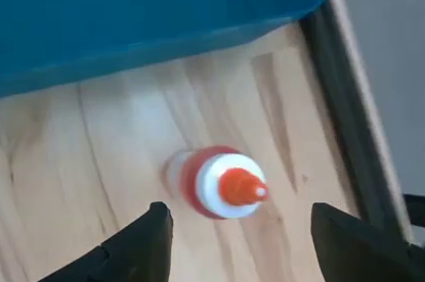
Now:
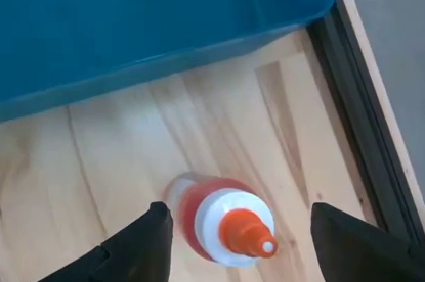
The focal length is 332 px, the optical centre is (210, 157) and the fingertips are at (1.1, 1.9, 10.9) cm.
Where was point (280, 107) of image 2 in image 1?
[272, 97]
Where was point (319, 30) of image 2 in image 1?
[310, 24]
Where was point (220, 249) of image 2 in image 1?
[218, 202]
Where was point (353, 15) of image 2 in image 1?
[342, 15]
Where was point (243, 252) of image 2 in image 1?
[239, 202]
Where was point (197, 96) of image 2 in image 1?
[197, 82]
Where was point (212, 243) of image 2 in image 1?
[211, 197]
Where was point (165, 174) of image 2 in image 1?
[165, 149]
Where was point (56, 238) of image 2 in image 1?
[63, 204]
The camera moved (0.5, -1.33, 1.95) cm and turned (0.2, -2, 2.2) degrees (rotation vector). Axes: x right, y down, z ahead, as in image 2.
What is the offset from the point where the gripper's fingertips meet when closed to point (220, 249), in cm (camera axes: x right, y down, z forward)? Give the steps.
Match in image 1: (218, 202)
Lens distortion: small
With the camera's turn undone = (218, 202) rotated by (-0.2, 2, -2.2) degrees = (231, 203)
Parallax in y = 203 - 249 = -46 px
Pixels from centre = 203 - 157 = 46 px
Depth = (focal length * move down - pixels from centre * move ahead) / parallax = (332 * (-1.33) - 46 * 1.95) / (-46) = (-441.56 - 89.7) / (-46) = -531.26 / (-46) = 11.5 cm
Right of the camera = (x - centre x) * depth / focal length = (220 - 210) * 11.5 / 332 = 0.3 cm
Down from the camera = (y - centre y) * depth / focal length = (249 - 157) * 11.5 / 332 = 3.2 cm
From the fingertips = (right, down, depth) - fingertips = (0.3, 3.2, 11.5) - (1.1, 1.9, 10.9) = (-0.8, 1.3, 0.6) cm
If I closed now, would that point be between the fingertips? maybe
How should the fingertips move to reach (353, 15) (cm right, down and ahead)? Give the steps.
Match in image 1: (342, 15)
Lens distortion: small
With the camera's turn undone = (342, 15) rotated by (-0.2, 2, -2.2) degrees = (350, 9)
Parallax in y = 9 - 15 = -6 px, too small to triangulate
Depth by eye: about 22.6 cm
Right of the camera: about 9.9 cm
Down from the camera: about -9.8 cm
From the fingertips = (right, down, depth) - fingertips = (9.9, -9.8, 22.6) - (1.1, 1.9, 10.9) = (8.8, -11.7, 11.7) cm
If I closed now, would that point be between the fingertips? no
